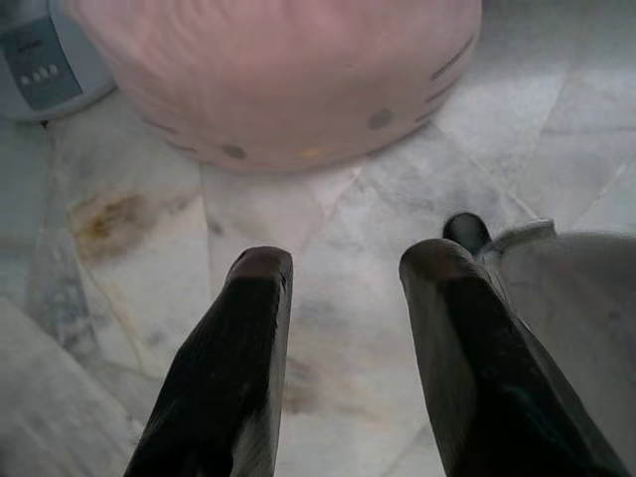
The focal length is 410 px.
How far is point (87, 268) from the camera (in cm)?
69.6
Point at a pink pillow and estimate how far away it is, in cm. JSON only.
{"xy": [254, 84], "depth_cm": 38.7}
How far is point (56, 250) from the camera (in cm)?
70.1
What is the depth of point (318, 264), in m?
0.647
